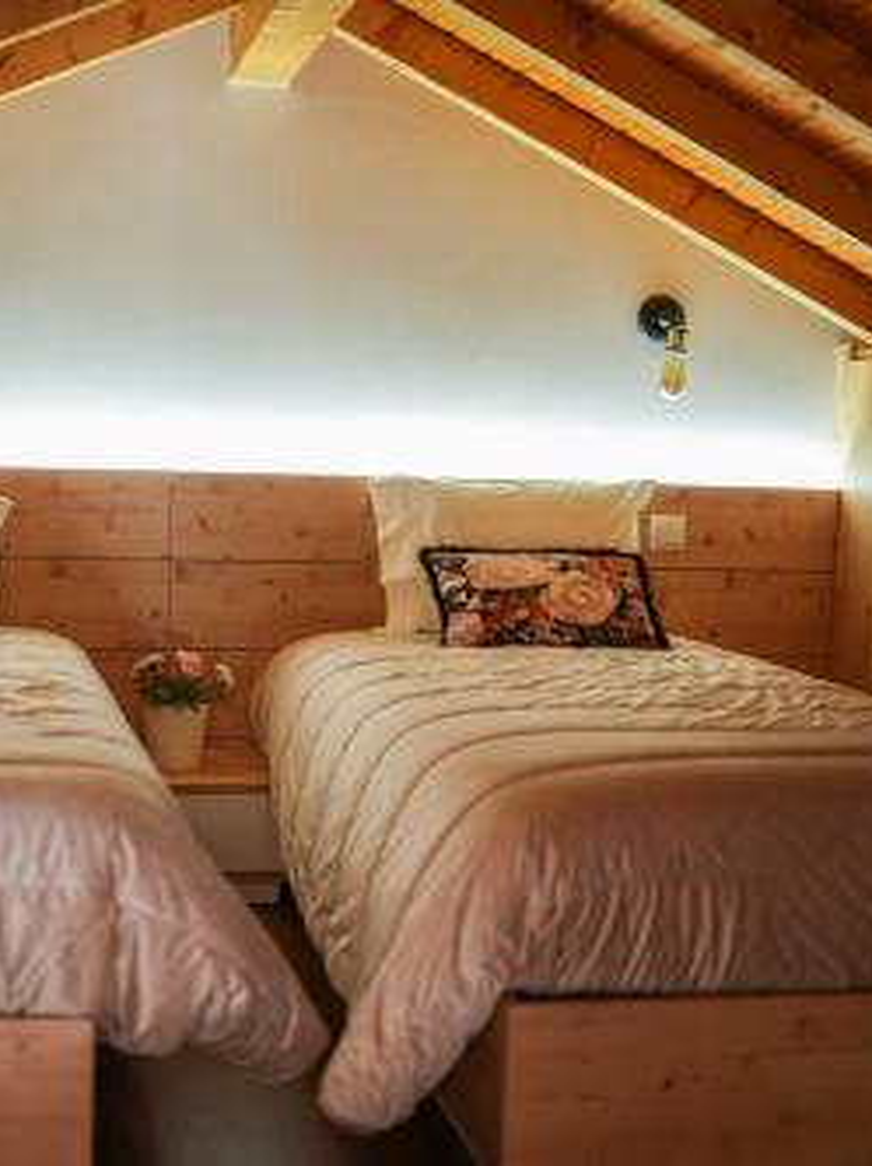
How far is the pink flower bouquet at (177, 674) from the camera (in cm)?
375.3
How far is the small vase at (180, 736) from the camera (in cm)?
376.6
